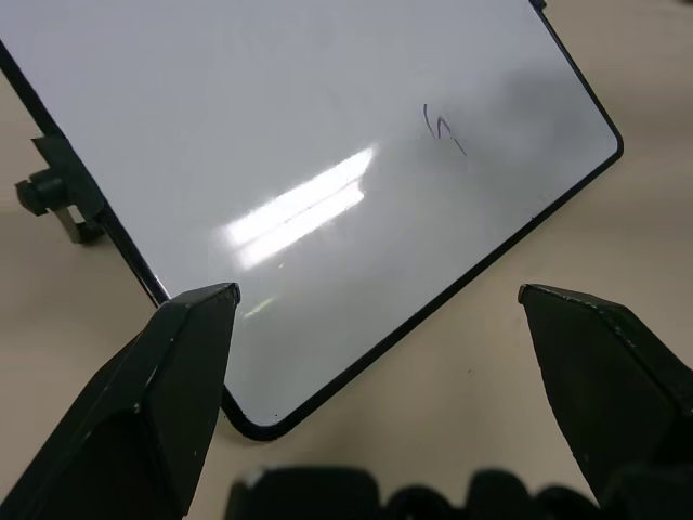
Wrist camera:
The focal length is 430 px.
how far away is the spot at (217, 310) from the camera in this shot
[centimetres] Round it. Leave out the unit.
9
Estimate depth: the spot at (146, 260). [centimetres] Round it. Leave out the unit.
16
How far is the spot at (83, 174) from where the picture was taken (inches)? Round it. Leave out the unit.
6
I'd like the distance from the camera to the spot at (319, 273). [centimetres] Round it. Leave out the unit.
19
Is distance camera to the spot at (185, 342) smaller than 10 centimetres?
Yes.
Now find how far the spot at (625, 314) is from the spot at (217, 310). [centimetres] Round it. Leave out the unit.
8
